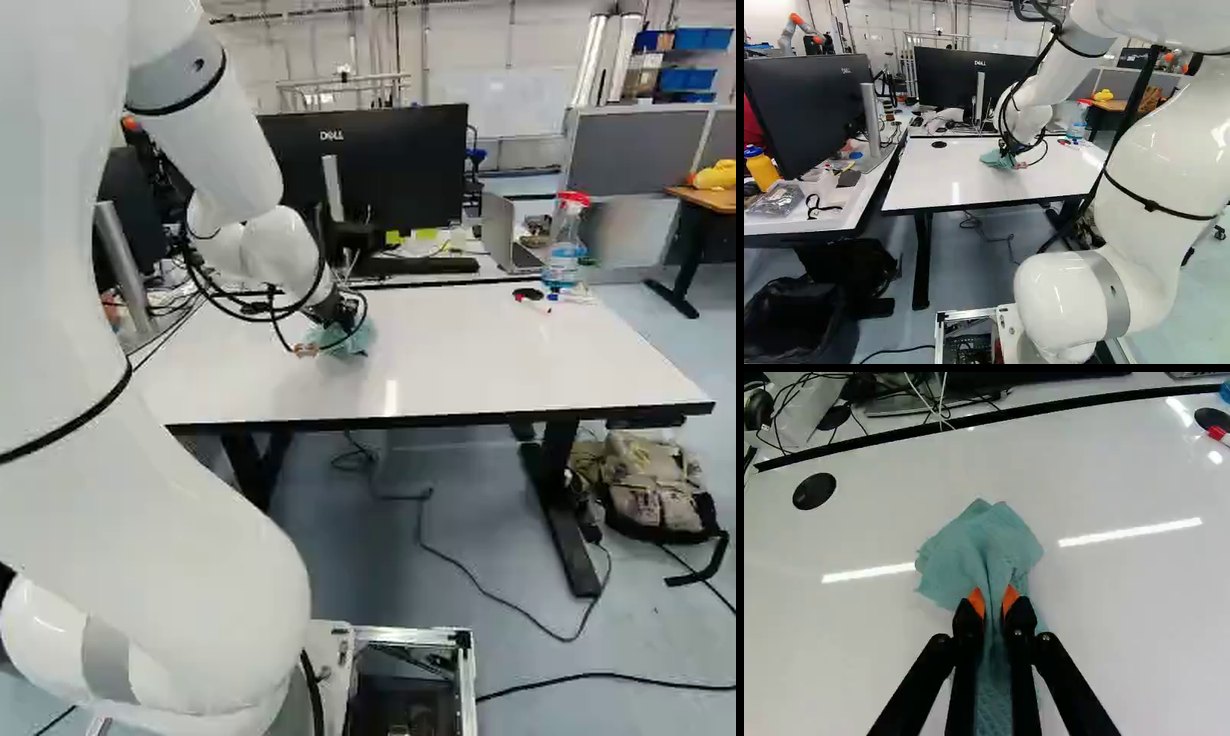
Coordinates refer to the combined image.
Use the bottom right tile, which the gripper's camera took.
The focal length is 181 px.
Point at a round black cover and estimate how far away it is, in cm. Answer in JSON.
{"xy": [815, 490], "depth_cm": 34.5}
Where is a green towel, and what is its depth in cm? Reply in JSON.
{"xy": [980, 550], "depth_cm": 17.6}
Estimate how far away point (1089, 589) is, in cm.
24.7
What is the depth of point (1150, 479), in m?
0.308
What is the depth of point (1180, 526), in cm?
27.4
